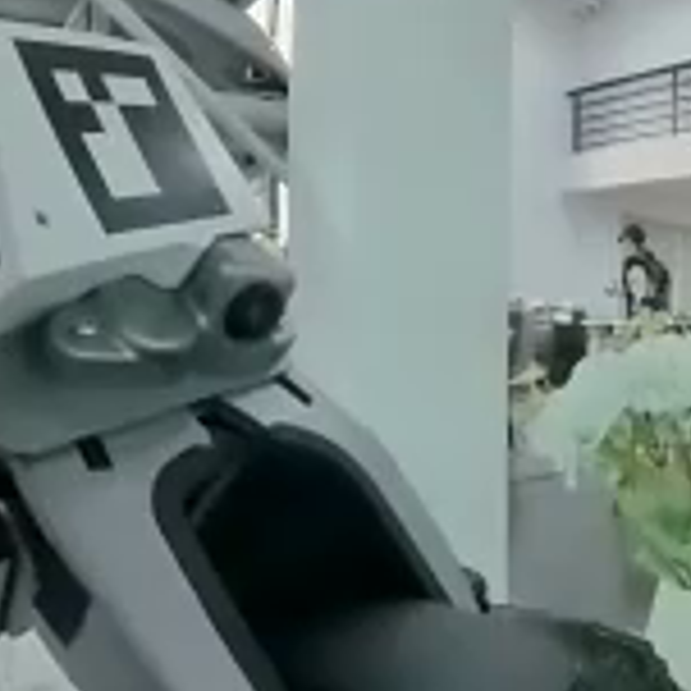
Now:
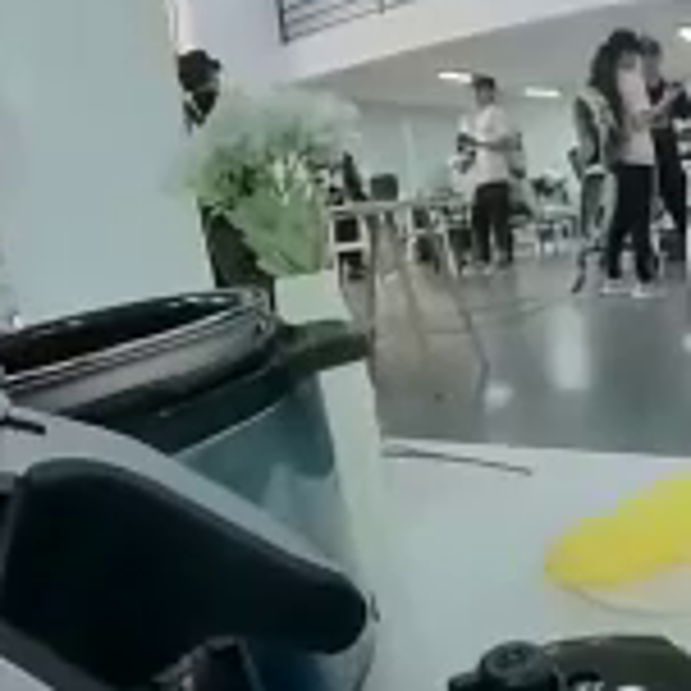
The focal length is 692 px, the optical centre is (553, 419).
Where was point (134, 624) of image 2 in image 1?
moved
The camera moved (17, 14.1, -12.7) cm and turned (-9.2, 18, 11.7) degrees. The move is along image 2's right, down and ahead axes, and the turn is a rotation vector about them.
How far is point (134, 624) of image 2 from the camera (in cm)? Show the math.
In image 1: it moved, so can't triangulate
Depth by eye ~ 16.8 cm
